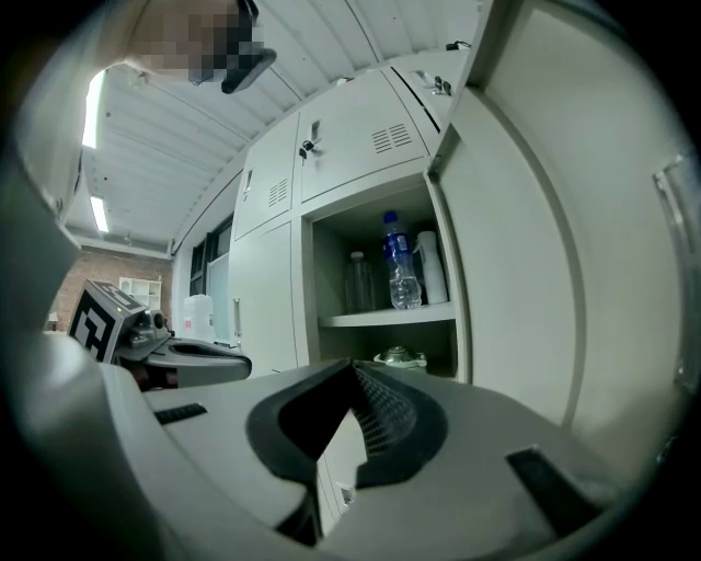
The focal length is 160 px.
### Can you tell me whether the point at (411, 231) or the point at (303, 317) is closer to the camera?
The point at (303, 317)

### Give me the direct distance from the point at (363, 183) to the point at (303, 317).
About 25.7 cm

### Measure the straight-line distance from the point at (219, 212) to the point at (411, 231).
About 258.2 cm

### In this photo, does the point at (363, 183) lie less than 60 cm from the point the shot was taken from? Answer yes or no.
Yes

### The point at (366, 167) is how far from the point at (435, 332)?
About 53.7 cm

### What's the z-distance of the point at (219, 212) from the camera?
About 186.7 cm

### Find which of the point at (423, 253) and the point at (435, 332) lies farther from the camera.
The point at (435, 332)

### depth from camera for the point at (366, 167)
About 26.0 cm

